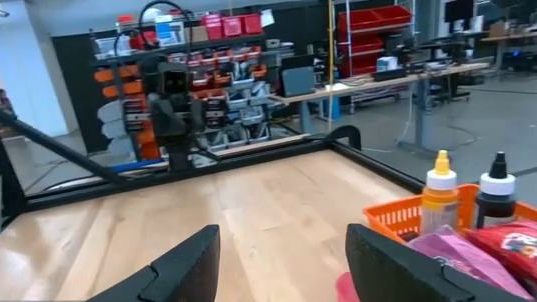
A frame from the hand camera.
<question>Estimate the distance between the fingertips and the orange tray at [392, 216]. In inches, please. Return JSON.</question>
<answer>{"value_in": 12.5}</answer>
<question>How far should the hand move laterally to line up with the bottle at [496, 198]? In inches, please. Return JSON. Use signs: + is right.</question>
<answer>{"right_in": 9.0}</answer>
<question>How far ahead of your fingertips is the bottle at [496, 198], counting only the way the gripper faces? In inches, please. Return JSON.</question>
<answer>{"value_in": 7.6}</answer>
